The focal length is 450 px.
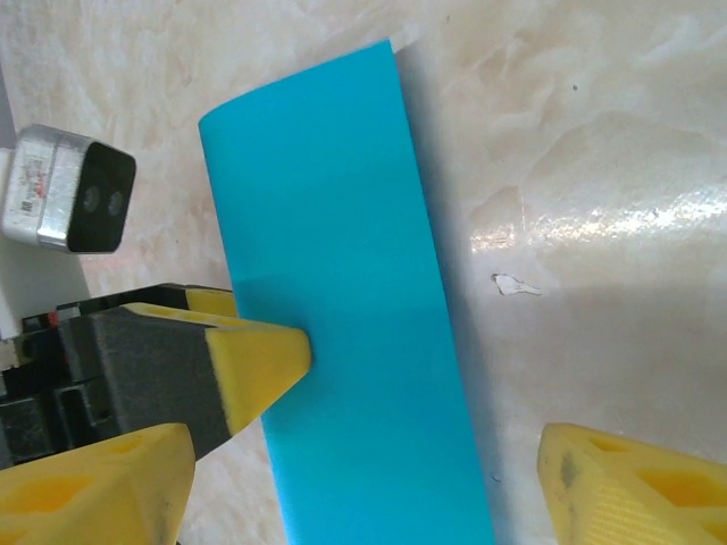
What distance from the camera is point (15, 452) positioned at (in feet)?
0.440

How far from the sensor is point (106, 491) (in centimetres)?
6.5

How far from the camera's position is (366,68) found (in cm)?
15.0

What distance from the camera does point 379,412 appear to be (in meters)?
0.158

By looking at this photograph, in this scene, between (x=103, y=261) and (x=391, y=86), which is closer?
(x=391, y=86)

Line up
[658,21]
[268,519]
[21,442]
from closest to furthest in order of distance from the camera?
[658,21], [21,442], [268,519]

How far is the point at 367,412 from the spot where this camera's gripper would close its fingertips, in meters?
0.068

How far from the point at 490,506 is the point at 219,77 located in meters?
0.239

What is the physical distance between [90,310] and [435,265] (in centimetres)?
12.5

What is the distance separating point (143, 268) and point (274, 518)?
0.696 ft

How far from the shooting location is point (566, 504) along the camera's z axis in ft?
0.273

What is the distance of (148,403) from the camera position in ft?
0.445

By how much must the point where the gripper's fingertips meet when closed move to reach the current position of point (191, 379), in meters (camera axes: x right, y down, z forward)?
(-0.053, -0.004, 0.043)

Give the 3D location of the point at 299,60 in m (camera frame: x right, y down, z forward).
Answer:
(-0.028, -0.094, 0.193)

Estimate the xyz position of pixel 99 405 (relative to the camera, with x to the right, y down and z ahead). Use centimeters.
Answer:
(-8.3, 4.0, 13.8)

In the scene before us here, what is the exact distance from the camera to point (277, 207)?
16.6 cm

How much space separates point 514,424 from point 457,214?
0.073 meters

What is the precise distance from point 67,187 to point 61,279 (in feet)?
0.152

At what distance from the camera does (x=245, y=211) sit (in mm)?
172

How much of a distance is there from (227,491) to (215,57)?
279 millimetres

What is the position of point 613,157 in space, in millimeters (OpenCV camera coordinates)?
(66, -32, 117)

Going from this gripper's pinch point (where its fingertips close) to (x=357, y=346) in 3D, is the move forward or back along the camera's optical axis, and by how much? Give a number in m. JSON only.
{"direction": "forward", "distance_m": 0.066}

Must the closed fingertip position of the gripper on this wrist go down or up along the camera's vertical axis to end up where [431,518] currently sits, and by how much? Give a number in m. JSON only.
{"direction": "down", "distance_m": 0.049}

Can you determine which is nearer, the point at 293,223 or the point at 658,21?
the point at 658,21

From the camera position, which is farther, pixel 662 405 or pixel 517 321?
pixel 517 321

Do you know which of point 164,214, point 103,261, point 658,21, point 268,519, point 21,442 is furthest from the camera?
point 103,261

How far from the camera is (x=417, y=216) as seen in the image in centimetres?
14.8
